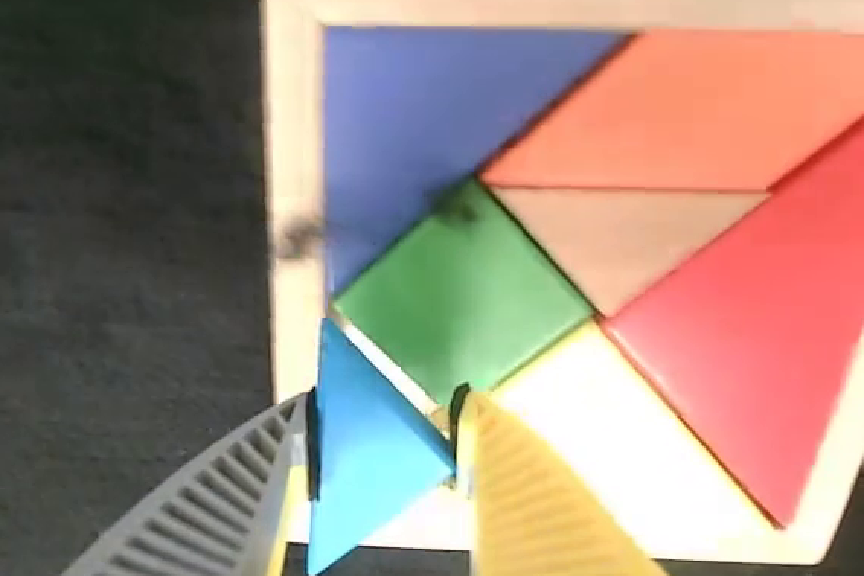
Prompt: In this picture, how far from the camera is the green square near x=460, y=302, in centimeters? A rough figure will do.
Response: 13 cm

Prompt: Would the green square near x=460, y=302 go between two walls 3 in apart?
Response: Yes

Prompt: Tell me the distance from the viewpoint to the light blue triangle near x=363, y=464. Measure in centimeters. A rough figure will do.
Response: 12 cm

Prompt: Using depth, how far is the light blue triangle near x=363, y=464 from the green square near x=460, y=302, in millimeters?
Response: 35 mm

